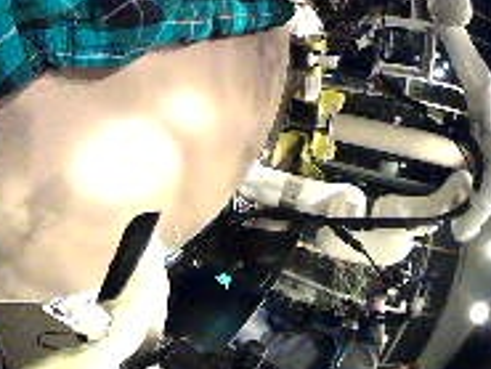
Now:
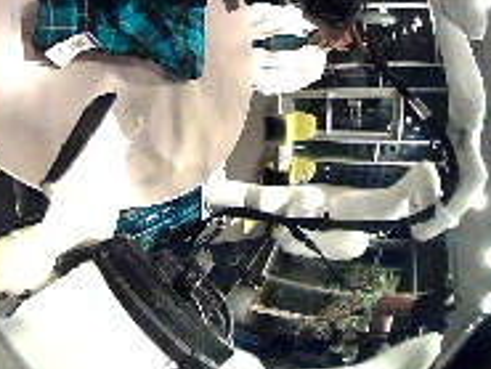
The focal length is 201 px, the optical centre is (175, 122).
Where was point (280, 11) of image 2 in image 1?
out of view
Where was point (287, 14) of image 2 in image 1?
out of view
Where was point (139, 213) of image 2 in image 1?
hidden
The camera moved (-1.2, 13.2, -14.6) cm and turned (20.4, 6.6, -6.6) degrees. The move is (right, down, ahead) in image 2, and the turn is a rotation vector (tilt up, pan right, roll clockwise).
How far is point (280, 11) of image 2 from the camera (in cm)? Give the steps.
In image 1: out of view, so can't triangulate
Estimated depth ~ 95.1 cm
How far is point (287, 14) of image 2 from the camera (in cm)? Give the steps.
In image 1: out of view, so can't triangulate
Estimated depth ~ 93.2 cm
